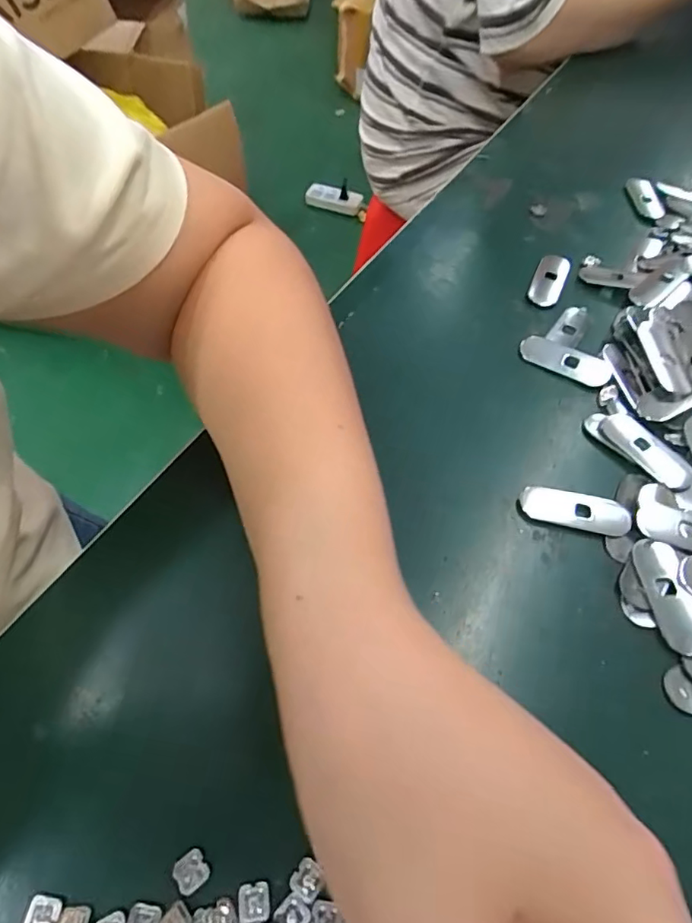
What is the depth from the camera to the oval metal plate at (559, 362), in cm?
30.9
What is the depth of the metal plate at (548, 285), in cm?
34.7
